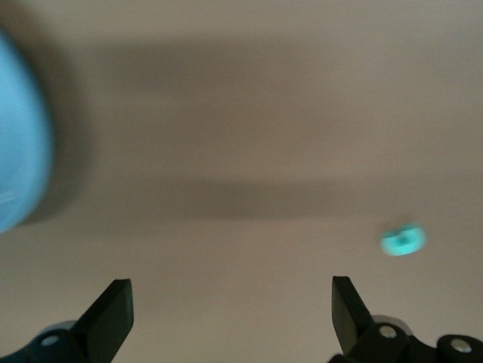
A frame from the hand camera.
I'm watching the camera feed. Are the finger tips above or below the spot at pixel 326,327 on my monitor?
Above.
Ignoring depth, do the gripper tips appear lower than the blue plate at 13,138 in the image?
Yes.
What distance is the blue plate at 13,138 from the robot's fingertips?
19.1 centimeters.
